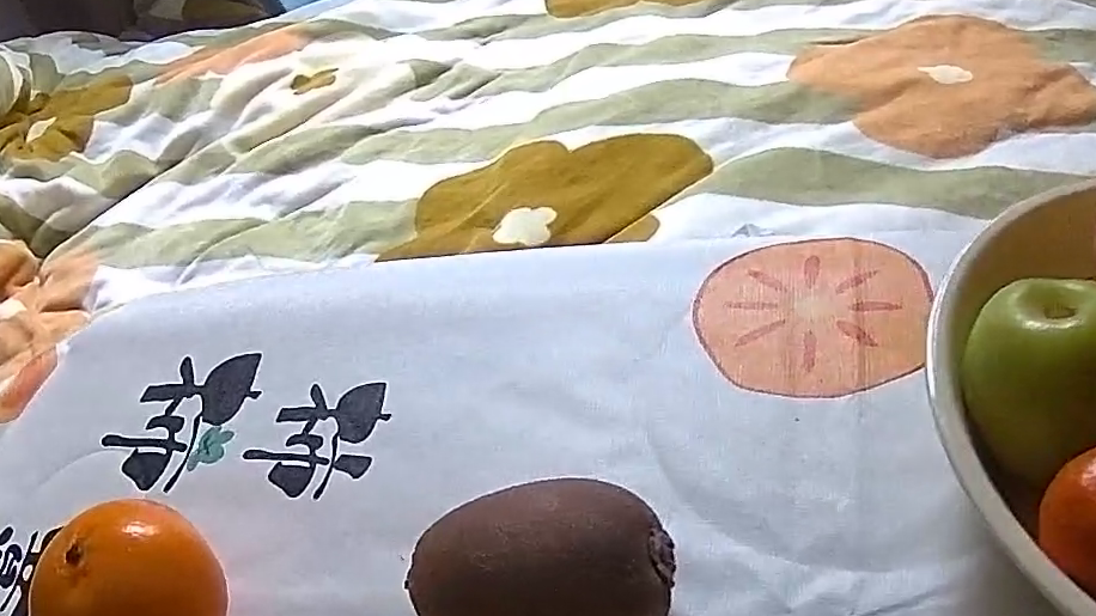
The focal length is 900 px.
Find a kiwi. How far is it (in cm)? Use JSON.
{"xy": [545, 574], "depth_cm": 20.3}
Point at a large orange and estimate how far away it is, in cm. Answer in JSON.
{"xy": [126, 580], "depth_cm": 20.7}
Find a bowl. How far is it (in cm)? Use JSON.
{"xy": [1042, 235], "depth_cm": 25.6}
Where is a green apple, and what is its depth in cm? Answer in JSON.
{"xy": [1063, 358], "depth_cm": 19.2}
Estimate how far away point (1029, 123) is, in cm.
68.1
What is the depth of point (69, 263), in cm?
86.3
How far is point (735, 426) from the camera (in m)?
0.265
